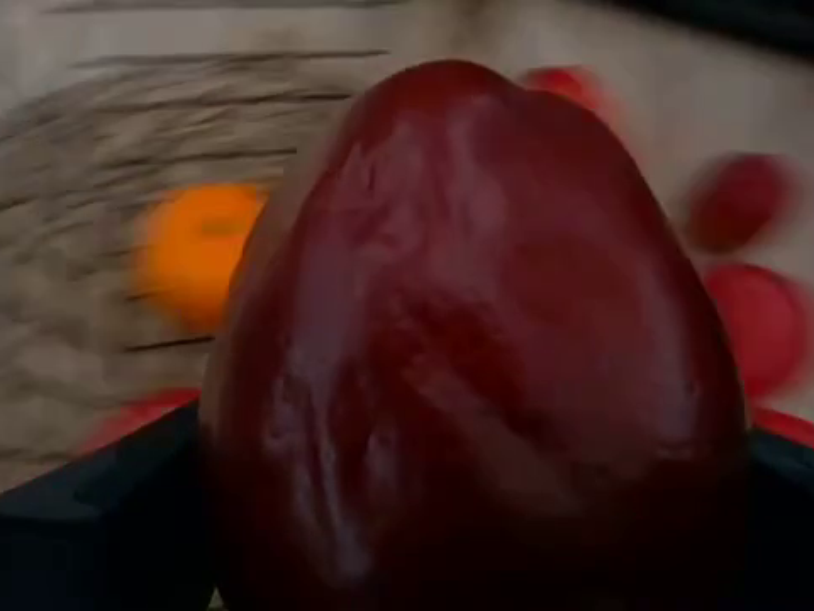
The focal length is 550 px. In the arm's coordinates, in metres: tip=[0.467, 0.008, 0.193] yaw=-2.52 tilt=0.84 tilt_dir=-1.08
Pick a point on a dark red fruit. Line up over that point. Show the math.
Dark red fruit: at (468, 340)
Where the gripper would land: (446, 406)
Gap right in the image ≈ -0.009 m (as if seen from straight overhead; perspective puts the point's pixel right of the landing spot)
Gap up in the image ≈ -0.008 m (as if seen from straight overhead; perspective puts the point's pixel above the landing spot)
Image right, in the arm's axes = (cos(yaw), sin(yaw)) = (cos(-2.52), sin(-2.52)) = (-0.813, -0.582)
Image up, in the arm's axes = (-sin(yaw), cos(yaw)) = (0.582, -0.813)
Move = gap right · image right + gap up · image up = -0.009 · (-0.813, -0.582) + (-0.008) · (0.582, -0.813) = (0.003, 0.012) m
New position = tip + move = (0.467, 0.008) + (0.003, 0.012) = (0.470, 0.020) m
Length of the move = √(0.003² + 0.012²) = 0.012 m
Lined up already (within 0.02 m)? 0.012 < 0.02, so yes
